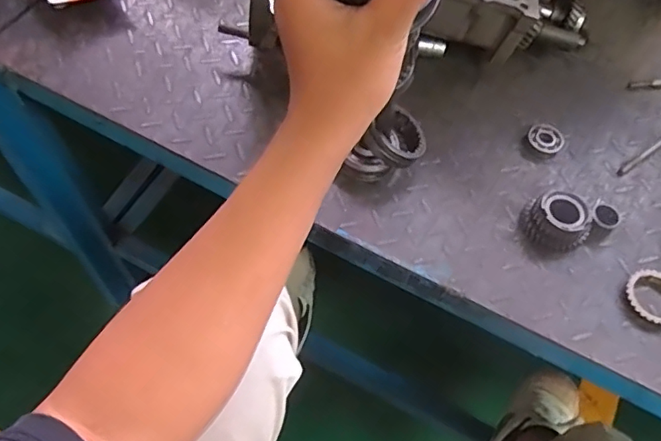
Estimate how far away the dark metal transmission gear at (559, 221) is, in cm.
52.9
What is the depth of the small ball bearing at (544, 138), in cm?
58.8
